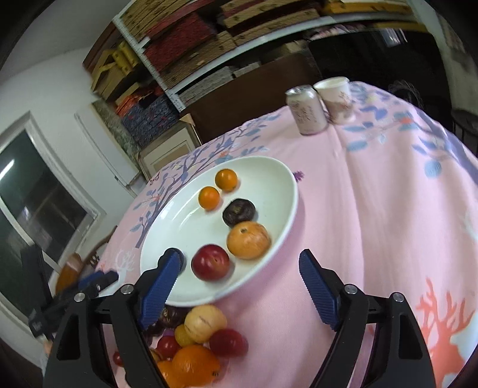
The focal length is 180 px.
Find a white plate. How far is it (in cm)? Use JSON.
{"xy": [183, 225], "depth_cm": 31.4}
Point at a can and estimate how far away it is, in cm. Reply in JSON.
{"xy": [302, 100], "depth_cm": 28.0}
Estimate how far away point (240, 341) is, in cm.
12.5
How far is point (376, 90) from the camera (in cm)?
29.8
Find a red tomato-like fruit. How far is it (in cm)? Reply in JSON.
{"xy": [209, 263], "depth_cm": 17.2}
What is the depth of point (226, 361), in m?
0.126
